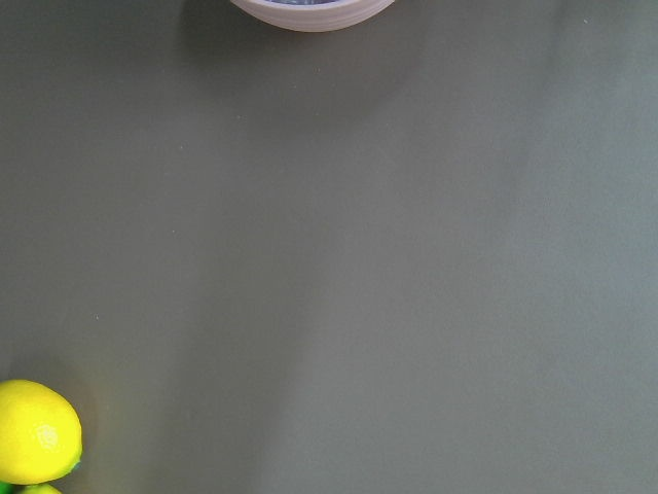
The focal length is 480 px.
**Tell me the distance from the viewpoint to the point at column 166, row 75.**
about 0.398 metres

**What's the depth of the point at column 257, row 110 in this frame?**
about 0.391 metres

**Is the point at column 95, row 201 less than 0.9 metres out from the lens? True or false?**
true

